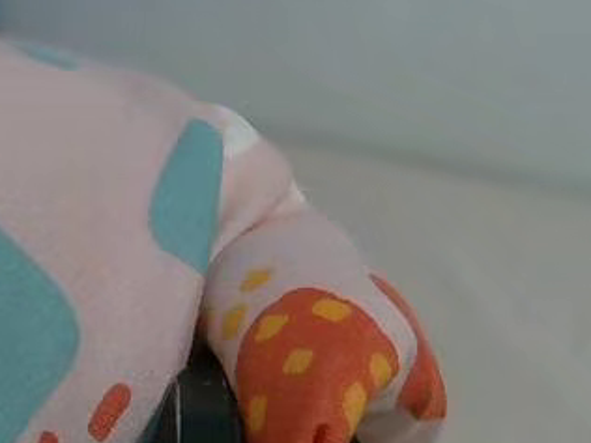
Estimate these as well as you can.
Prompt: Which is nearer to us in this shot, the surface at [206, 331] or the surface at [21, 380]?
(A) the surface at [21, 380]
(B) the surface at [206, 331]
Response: A

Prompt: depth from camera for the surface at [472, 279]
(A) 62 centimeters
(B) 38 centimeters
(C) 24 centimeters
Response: A

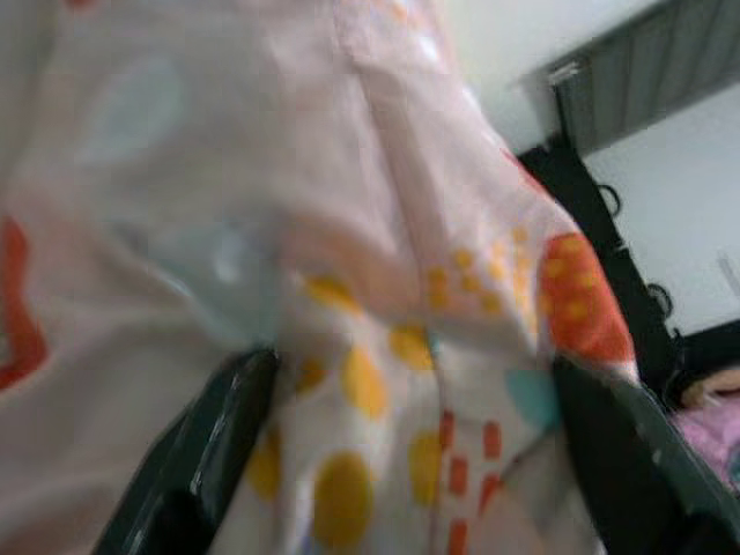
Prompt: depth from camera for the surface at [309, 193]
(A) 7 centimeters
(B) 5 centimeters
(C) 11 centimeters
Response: C

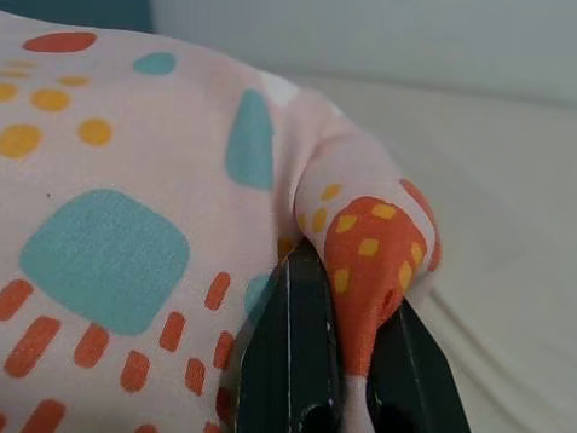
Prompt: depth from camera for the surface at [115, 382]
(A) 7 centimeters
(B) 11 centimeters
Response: A

